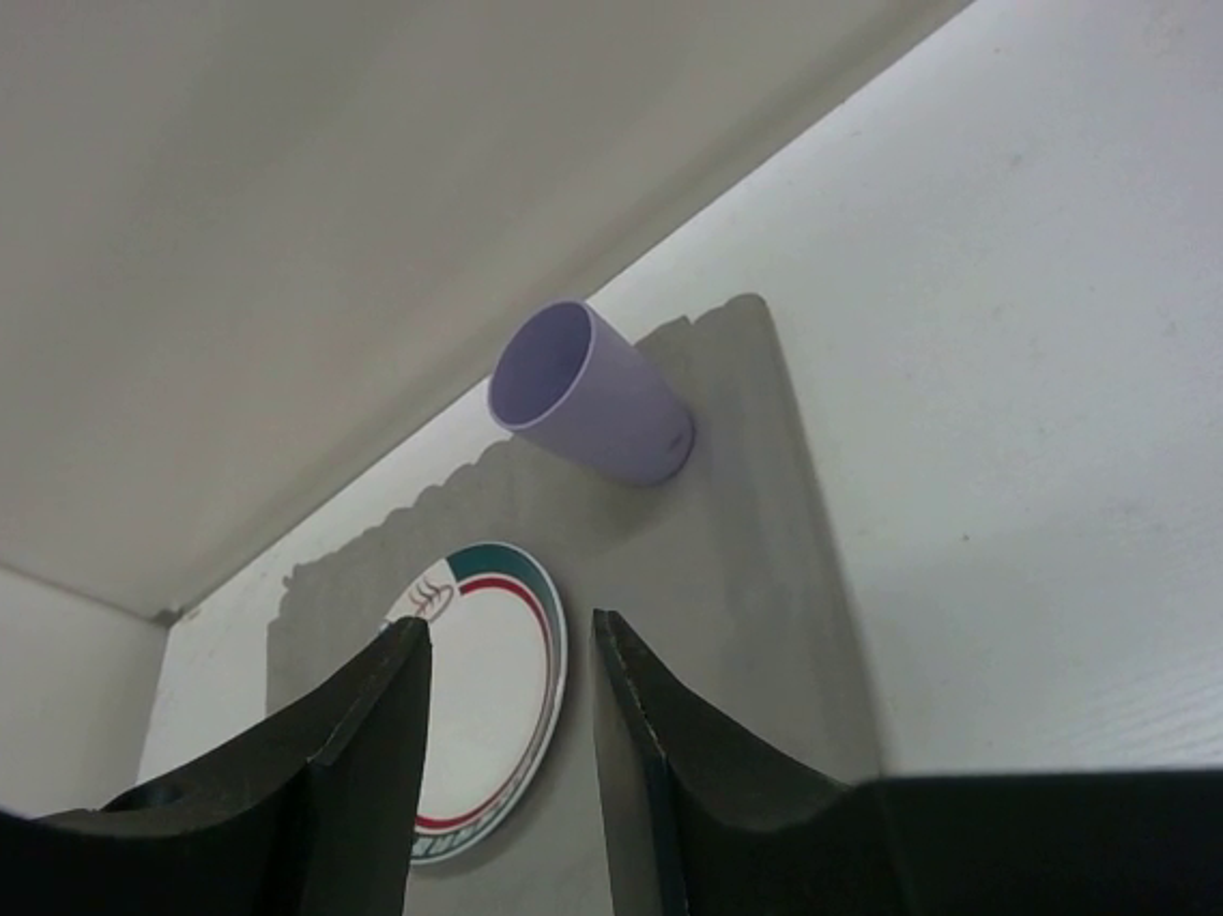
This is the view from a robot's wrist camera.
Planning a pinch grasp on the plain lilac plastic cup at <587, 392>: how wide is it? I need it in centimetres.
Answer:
7.0 centimetres
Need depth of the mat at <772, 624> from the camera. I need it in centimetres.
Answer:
40.2 centimetres
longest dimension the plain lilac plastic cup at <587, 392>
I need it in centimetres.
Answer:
11.9 centimetres
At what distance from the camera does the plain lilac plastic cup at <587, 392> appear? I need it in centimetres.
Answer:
42.4 centimetres
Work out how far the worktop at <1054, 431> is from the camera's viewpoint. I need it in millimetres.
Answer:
356 millimetres
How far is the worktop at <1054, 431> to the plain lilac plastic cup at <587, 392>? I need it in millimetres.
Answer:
207 millimetres
